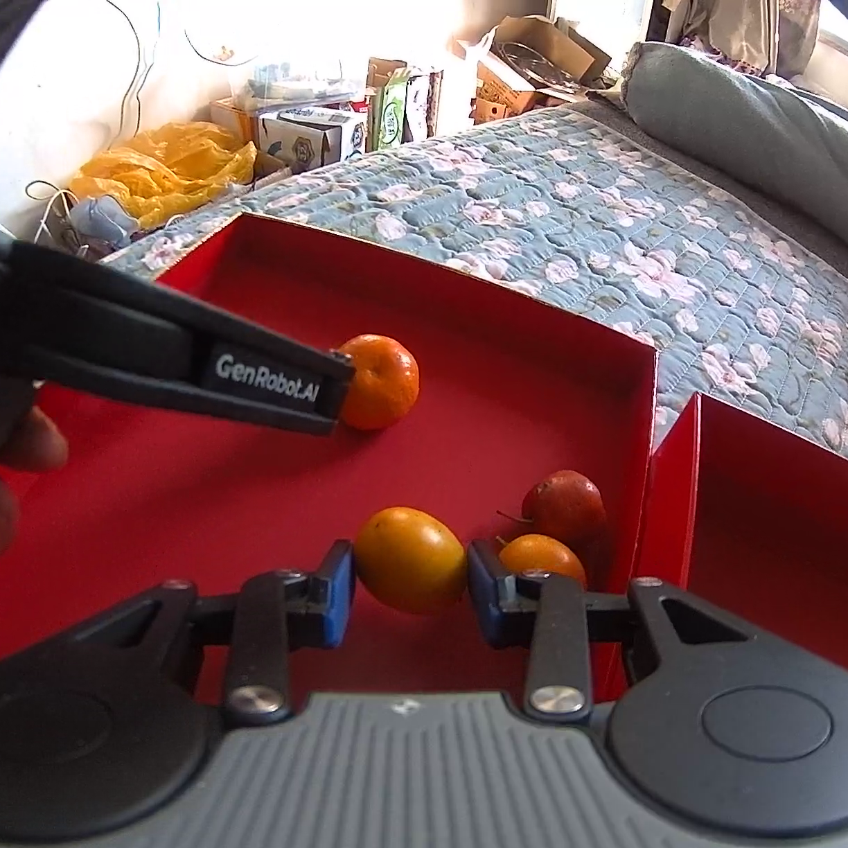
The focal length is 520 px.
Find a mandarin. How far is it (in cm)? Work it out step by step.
Position in the image: (383, 378)
Opposite edges: (376, 334), (382, 429)
Size in pixels = sqrt((382 - 376)**2 + (429 - 334)**2) = 95 px
Real size ~ 3.9 cm
Distance = focal length * real size / size in pixels = 520 * 3.9 / 95 = 21.3 cm
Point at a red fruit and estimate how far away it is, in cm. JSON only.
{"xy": [563, 503], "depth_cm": 18.1}
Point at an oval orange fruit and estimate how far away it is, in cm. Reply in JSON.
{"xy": [411, 565], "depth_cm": 12.5}
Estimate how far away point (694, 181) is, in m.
0.47
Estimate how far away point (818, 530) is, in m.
0.17
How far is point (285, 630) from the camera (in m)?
0.08
